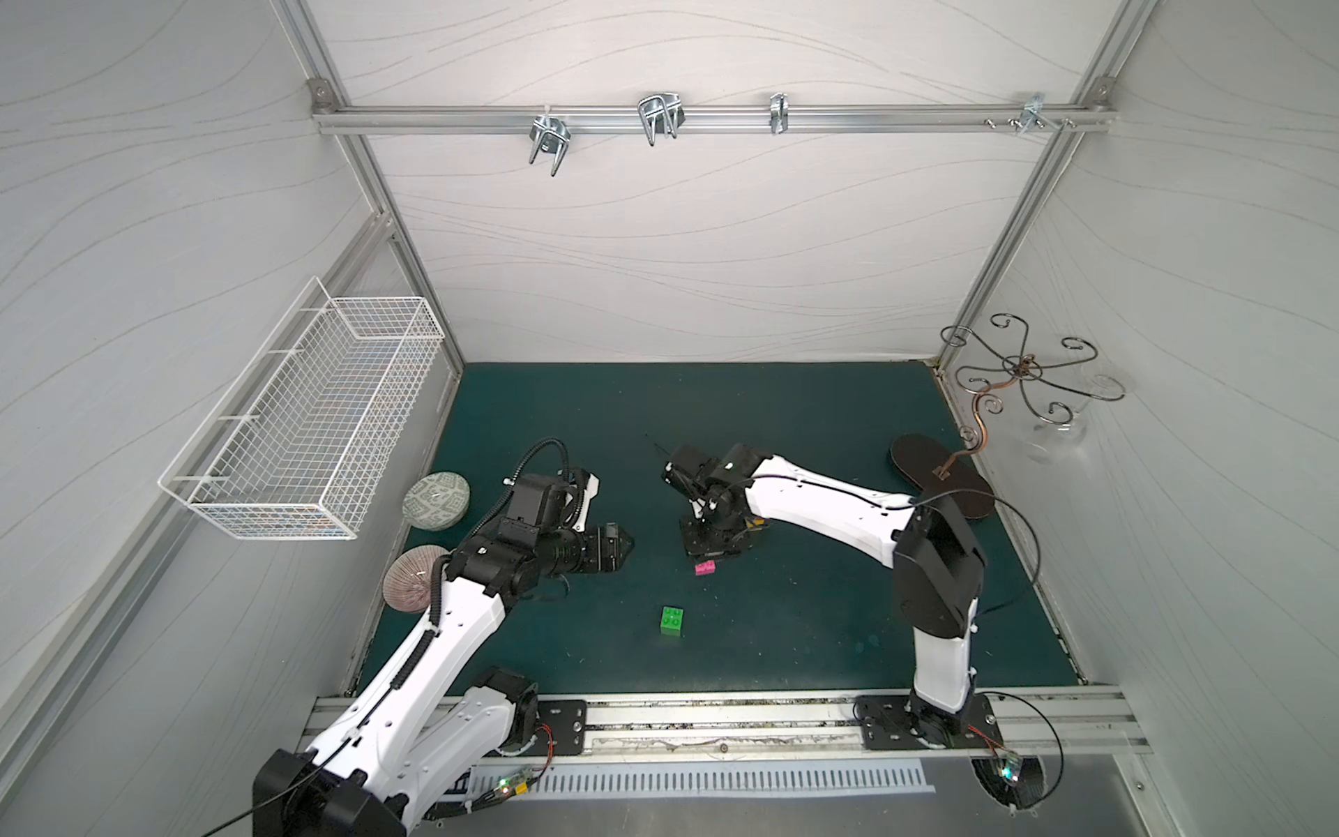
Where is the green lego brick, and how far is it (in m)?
(671, 620), 0.819 m
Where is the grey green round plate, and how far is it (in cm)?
(438, 501), 98.1 cm
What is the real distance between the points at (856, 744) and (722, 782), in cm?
20.4
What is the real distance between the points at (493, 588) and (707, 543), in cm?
31.6
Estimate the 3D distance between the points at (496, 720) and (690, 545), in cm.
32.3
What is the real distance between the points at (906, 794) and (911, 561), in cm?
46.7
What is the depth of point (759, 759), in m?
0.729
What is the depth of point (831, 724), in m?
0.765
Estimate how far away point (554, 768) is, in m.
0.718
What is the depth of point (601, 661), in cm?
81.4
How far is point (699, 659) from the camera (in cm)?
81.5
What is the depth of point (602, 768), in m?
0.720
